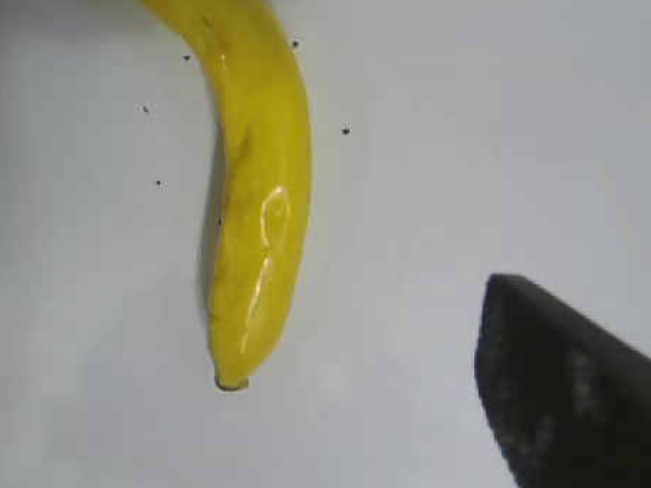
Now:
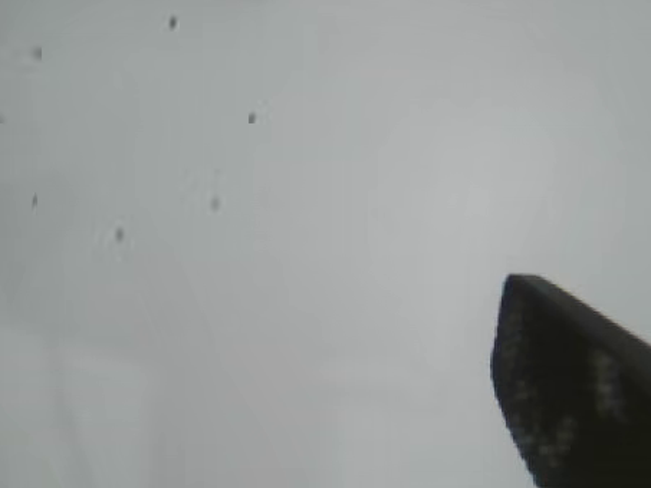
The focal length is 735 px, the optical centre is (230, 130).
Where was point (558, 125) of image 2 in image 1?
[584, 199]
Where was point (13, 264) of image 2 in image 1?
[114, 271]
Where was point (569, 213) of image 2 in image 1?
[593, 279]
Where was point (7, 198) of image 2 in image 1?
[121, 212]
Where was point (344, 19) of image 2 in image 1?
[413, 93]
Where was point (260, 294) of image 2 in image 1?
[320, 324]
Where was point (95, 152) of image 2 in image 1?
[199, 180]
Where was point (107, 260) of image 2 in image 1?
[193, 276]
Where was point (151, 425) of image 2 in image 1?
[207, 442]
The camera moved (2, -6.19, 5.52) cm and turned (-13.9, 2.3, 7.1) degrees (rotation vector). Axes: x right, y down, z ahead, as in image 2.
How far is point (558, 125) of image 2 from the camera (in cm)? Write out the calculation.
In image 1: (584, 199)
Lens distortion: small
Corrected for the turn = (584, 199) rotated by (13.9, -2.3, -7.1) degrees = (548, -22)
Disparity in y = -22 - 125 = -147 px
Pixels from centre = -22 - 130 = -152 px
Depth = (focal length · move down - pixels from centre · move ahead) / disparity = (735 · (-6.19) - (-152) · 5.52) / (-147) = (-4549.65 - (-839.04)) / (-147) = -3710.61 / (-147) = 25.2 cm
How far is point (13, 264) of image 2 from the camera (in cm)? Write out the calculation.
In image 1: (114, 271)
Lens distortion: small
Corrected for the turn = (114, 271) rotated by (13.9, -2.3, -7.1) degrees = (93, 107)
Disparity in y = 107 - 264 = -157 px
Pixels from centre = 107 - 130 = -23 px
Depth = (focal length · move down - pixels from centre · move ahead) / disparity = (735 · (-6.19) - (-23) · 5.52) / (-157) = (-4549.65 - (-126.96)) / (-157) = -4422.69 / (-157) = 28.2 cm
